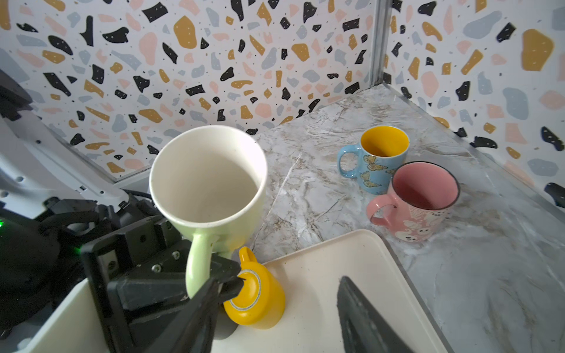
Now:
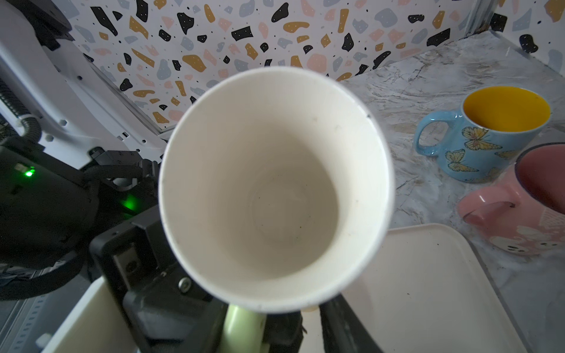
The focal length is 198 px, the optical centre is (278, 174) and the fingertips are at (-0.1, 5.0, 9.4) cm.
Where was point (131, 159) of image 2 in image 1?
[87, 206]
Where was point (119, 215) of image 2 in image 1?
[75, 259]
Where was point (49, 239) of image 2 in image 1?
[17, 279]
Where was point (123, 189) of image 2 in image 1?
[80, 233]
